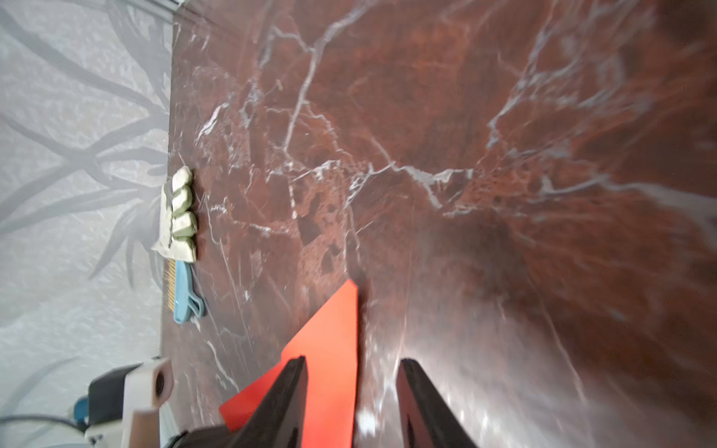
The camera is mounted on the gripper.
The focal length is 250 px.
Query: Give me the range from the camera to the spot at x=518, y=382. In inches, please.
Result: Maybe 4.3 in.
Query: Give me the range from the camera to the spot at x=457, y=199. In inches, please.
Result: Maybe 4.9 in.
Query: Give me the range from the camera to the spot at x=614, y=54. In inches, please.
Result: Maybe 3.5 in.
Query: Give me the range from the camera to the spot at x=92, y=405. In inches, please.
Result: Maybe 7.5 in.
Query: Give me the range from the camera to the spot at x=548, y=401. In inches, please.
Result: Maybe 4.0 in.
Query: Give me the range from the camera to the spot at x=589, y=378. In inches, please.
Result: Maybe 3.7 in.
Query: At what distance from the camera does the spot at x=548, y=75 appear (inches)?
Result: Looks like 3.9 in.
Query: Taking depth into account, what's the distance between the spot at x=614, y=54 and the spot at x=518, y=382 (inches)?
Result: approx 4.8 in
